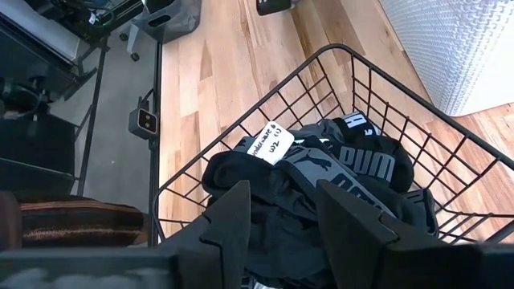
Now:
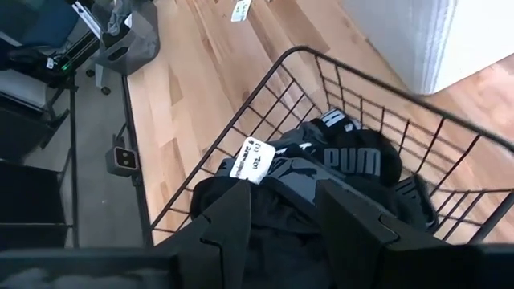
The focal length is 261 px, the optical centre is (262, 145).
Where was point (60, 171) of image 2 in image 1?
[78, 125]
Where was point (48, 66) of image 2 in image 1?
[90, 21]
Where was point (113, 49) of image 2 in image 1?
[156, 15]
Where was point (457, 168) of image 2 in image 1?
[467, 190]
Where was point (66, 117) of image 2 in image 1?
[93, 75]
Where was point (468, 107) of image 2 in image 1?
[492, 135]
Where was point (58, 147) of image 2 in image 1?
[79, 102]
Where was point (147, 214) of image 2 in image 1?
[157, 178]
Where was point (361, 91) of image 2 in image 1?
[389, 98]
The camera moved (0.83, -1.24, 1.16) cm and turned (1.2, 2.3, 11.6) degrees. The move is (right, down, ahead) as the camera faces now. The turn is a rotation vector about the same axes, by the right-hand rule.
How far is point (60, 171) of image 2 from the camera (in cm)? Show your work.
In image 1: (78, 125)
Lens distortion: small
Corrected for the turn = (78, 125) rotated by (-1.2, -2.3, -11.6) degrees = (62, 170)
Parallax in x = 62 - 60 = 2 px, too small to triangulate
Estimated depth ≈ 224.7 cm
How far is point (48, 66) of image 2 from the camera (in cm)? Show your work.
In image 1: (90, 21)
Lens distortion: small
Corrected for the turn = (90, 21) rotated by (-1.2, -2.3, -11.6) degrees = (55, 63)
Parallax in x = 55 - 48 = 7 px, too small to triangulate
Estimated depth ≈ 74.2 cm
